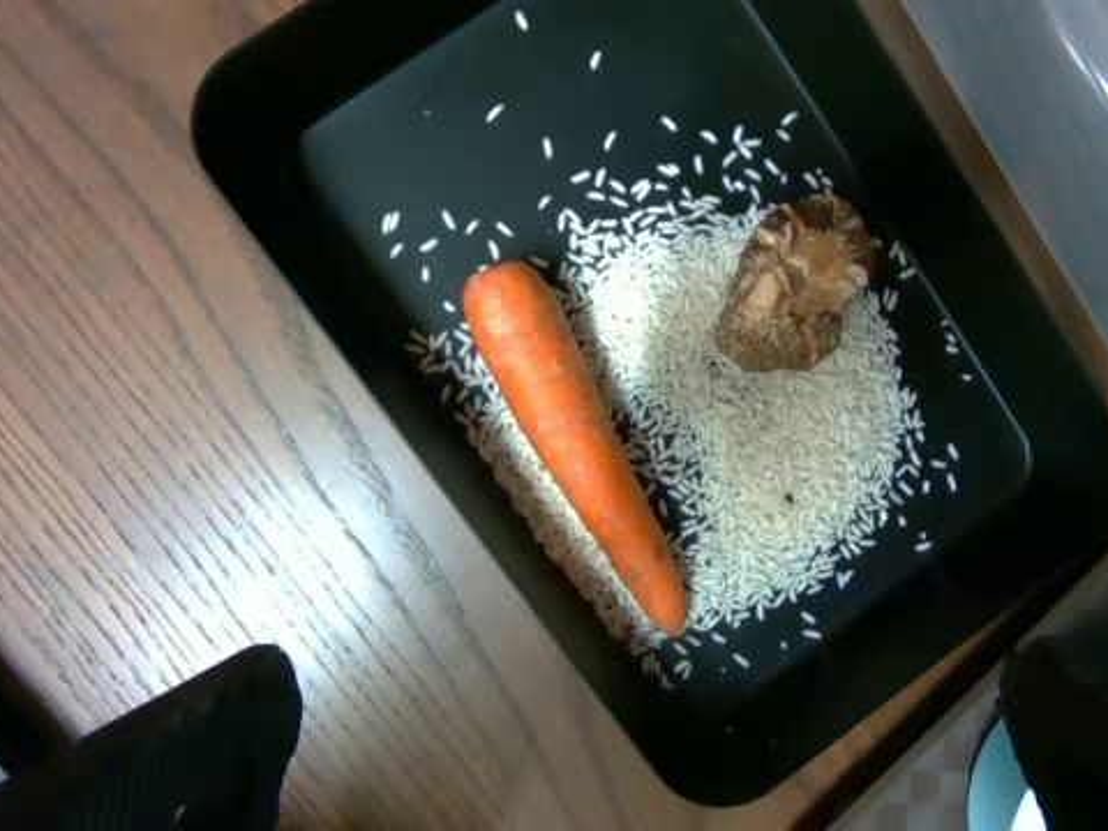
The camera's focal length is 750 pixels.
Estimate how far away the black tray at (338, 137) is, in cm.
24.0
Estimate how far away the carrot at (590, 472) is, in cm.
24.6
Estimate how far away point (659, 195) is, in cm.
25.7
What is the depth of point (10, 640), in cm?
24.3
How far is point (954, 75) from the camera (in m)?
0.262
